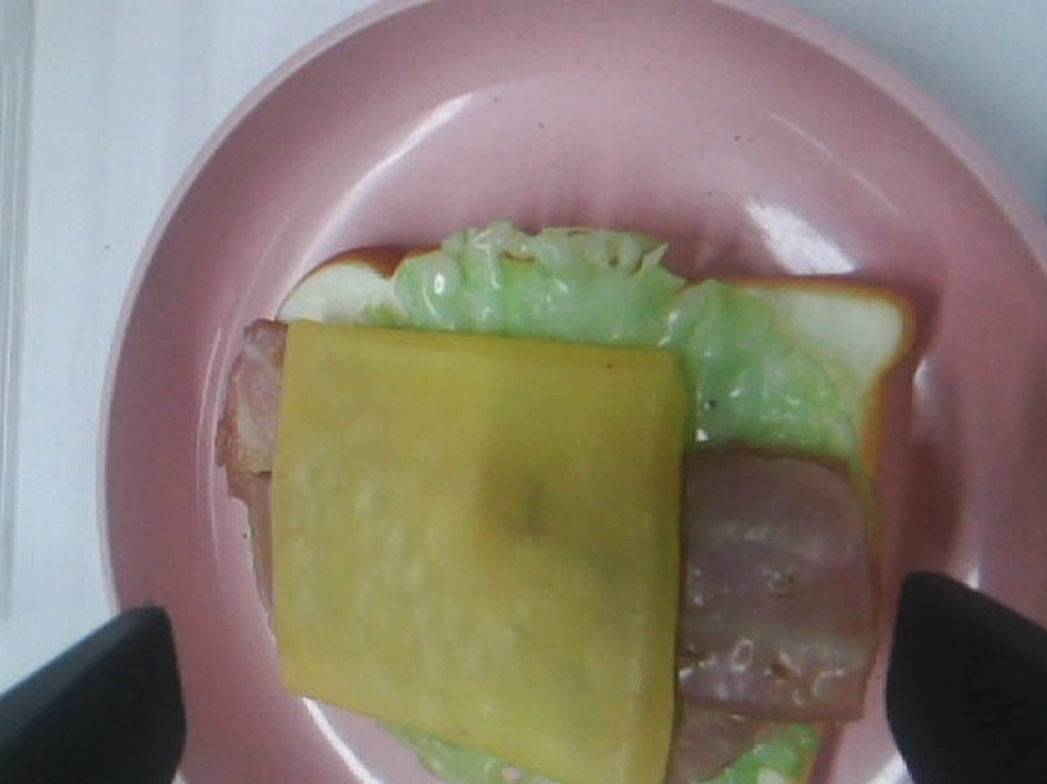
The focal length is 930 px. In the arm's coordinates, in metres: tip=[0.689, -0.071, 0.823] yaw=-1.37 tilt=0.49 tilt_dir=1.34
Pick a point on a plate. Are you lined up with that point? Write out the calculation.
Plate: at (727, 130)
Going straight down, the gripper lands at: (621, 563)
Offset right in the image ≈ 0.007 m
Offset up in the image ≈ 0.074 m
Image right, in the arm's axes = (cos(yaw), sin(yaw)) = (cos(-1.37), sin(-1.37)) = (0.199, -0.980)
Image up, in the arm's axes = (-sin(yaw), cos(yaw)) = (0.980, 0.199)
Move = offset right · image right + offset up · image up = 0.007 · (0.199, -0.980) + 0.074 · (0.980, 0.199) = (0.074, 0.008) m
Goal = tip + move = (0.689, -0.071) + (0.074, 0.008) = (0.763, -0.063) m
Length of the move = √(0.074² + 0.008²) = 0.074 m
Lined up (within 0.02 m)? 0.074 ≥ 0.02, so no
